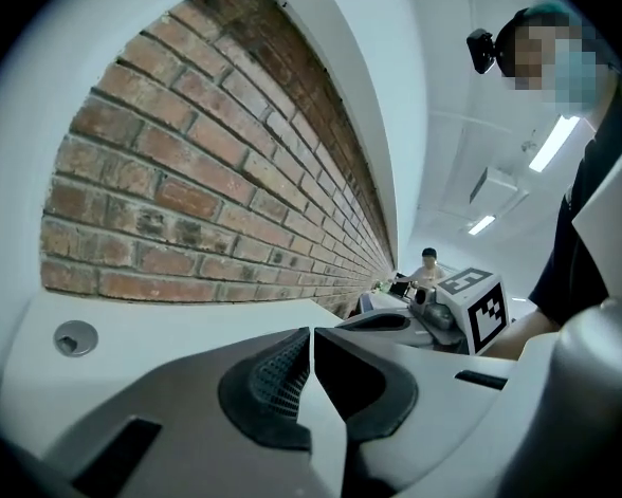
How far is the spot at pixel (388, 145) from me, looking through this camera? Use inches. A rough figure will do. Number only.

20

How far is the spot at pixel (385, 157) from me, looking through this camera? Use inches. A rough figure will do. Number only.

22

How far is the spot at pixel (221, 142) from me, looking through this camera? Use inches. A rough figure will do. Number only.

9

How far is the spot at pixel (444, 324) from me, looking through this camera? Use inches. A rough figure will do. Number only.

5

How far is the spot at pixel (220, 140) from me, looking through this camera? Use inches. A rough figure will do. Number only.

9

How far is the spot at pixel (291, 313) from me, looking through this camera? Use inches. A rough figure will do. Number only.

20

what depth is the spot at pixel (296, 191) at
Use inches. A rough figure will do. Number only.

17

Report the point-to-point distance between the spot at pixel (385, 157) and the spot at pixel (221, 142). Use inches. A rough figure will do. Number only.

23

